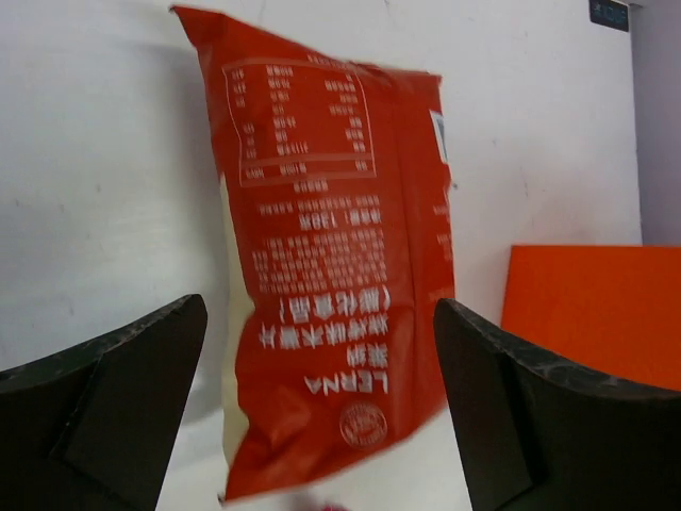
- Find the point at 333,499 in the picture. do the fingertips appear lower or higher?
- higher
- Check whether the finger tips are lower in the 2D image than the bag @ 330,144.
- yes
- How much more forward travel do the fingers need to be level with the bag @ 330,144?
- 93 millimeters
